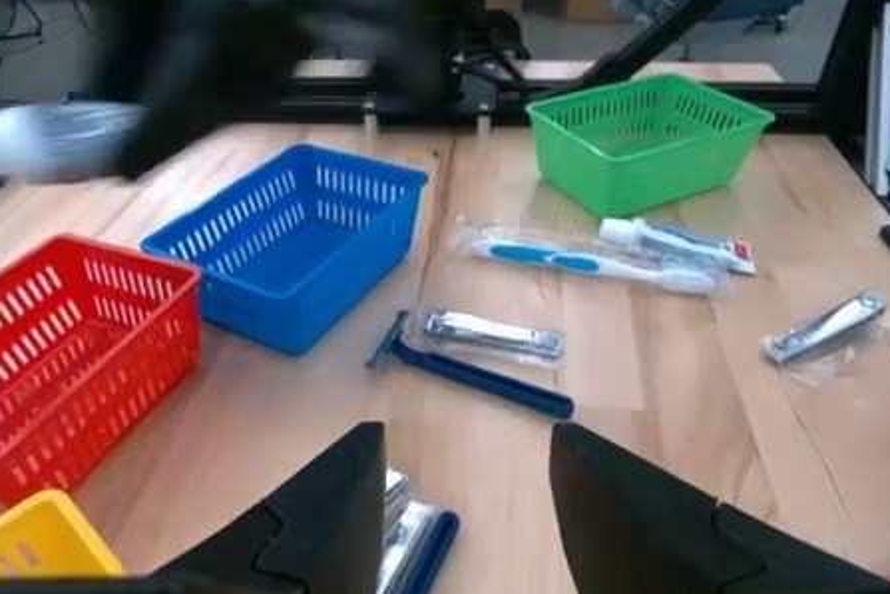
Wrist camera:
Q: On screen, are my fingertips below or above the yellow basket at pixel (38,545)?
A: above
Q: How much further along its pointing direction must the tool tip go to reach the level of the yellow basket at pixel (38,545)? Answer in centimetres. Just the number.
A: 10.2
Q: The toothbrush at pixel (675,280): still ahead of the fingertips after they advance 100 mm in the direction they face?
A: yes
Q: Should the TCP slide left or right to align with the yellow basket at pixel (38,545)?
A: left
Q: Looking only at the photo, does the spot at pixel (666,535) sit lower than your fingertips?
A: yes
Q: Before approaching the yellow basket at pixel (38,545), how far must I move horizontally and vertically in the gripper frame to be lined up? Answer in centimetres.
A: 15.1 to the left; 9.7 down
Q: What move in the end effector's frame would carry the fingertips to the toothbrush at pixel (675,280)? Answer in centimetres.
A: 15.4 to the right; 4.5 down; 29.8 forward
